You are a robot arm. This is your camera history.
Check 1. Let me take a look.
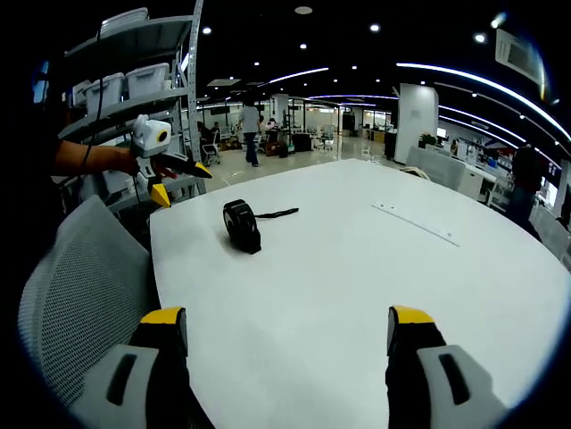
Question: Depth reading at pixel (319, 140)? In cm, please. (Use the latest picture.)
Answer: Roughly 548.4 cm.

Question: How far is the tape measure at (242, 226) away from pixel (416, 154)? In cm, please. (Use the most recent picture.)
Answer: About 128.3 cm apart.

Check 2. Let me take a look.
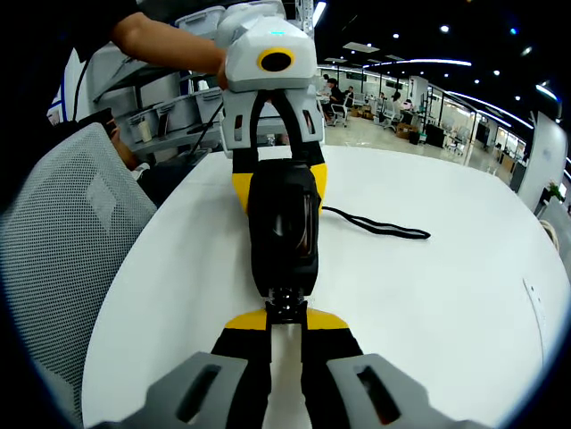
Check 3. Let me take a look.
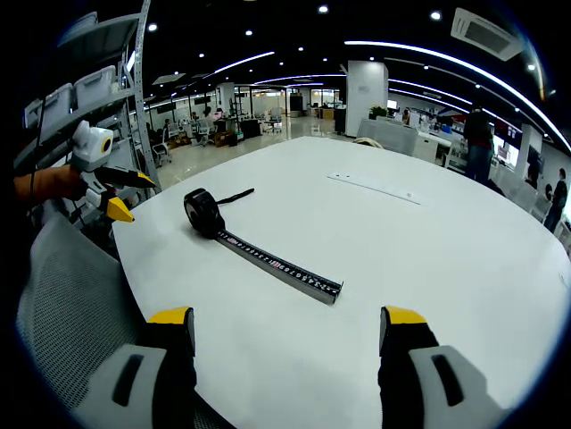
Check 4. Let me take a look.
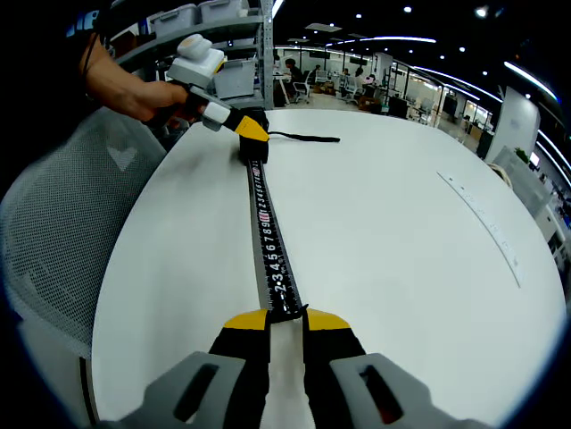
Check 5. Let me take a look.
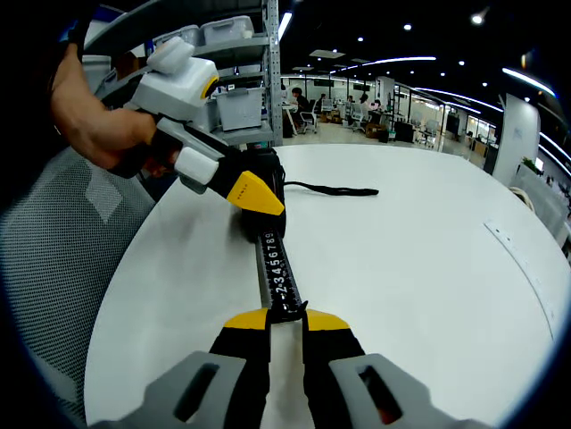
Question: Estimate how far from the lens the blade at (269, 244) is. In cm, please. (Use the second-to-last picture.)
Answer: About 16.7 cm from the camera.

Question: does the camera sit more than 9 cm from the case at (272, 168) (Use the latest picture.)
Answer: Yes

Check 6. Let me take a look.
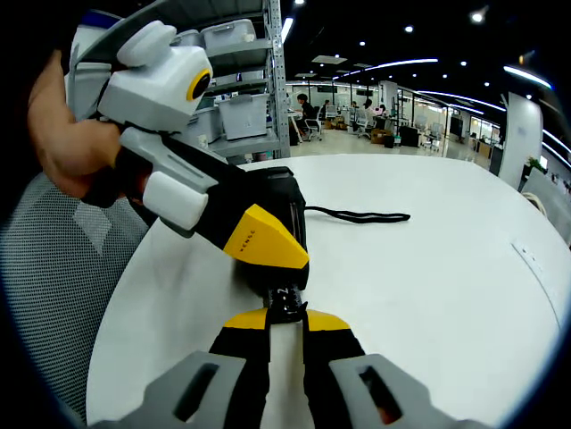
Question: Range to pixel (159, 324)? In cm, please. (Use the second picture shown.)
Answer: Roughly 11.7 cm.

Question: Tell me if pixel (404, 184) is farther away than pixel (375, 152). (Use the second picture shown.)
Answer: No

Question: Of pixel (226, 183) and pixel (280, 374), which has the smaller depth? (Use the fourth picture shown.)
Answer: The nearer one is pixel (280, 374).

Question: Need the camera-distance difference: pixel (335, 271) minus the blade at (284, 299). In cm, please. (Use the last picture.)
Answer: That's about 3.8 cm.

